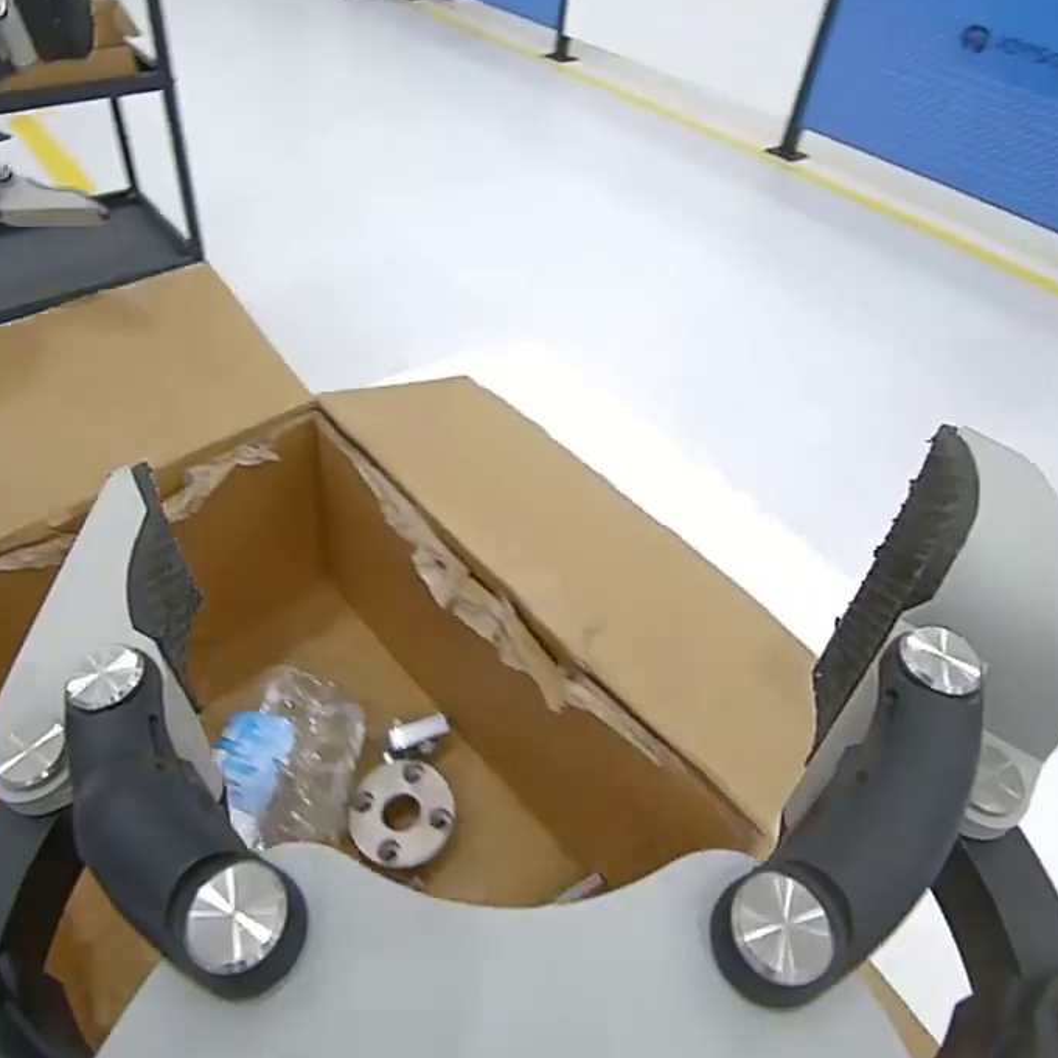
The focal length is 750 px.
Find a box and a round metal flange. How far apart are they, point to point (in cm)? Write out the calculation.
Box: pixel (420, 549), depth ≈ 37.0 cm
Round metal flange: pixel (406, 794), depth ≈ 40.1 cm
Gap in the image plane ≈ 13.6 cm
Depth gap = 40.1 − 37.0 = 3.1 cm
Straight-line distance = √(gap in the image plane² + depth gap²) = √(13.6² + 3.1²) = 13.9 cm
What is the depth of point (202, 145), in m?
2.40
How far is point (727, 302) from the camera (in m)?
2.05
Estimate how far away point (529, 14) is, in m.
3.58
